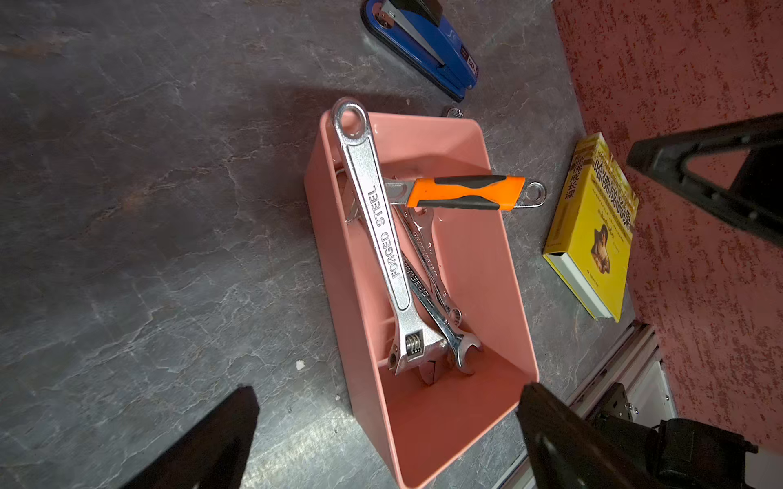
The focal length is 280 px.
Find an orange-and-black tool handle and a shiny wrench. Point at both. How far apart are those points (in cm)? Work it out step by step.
Orange-and-black tool handle: at (487, 192), depth ≈ 23.7 cm
Shiny wrench: at (420, 345), depth ≈ 25.6 cm
Offset in the image plane ≈ 14.2 cm
Depth offset = 25.6 − 23.7 = 1.9 cm
Total distance = √(offset in the image plane² + depth offset²) = √(14.2² + 1.9²) = 14.3 cm
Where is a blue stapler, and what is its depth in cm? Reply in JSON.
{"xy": [409, 24], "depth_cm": 30.5}
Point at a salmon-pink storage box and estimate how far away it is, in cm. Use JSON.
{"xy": [422, 423], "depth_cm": 22.3}
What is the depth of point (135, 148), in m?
0.190
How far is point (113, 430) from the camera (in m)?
0.166
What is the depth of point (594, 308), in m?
0.450
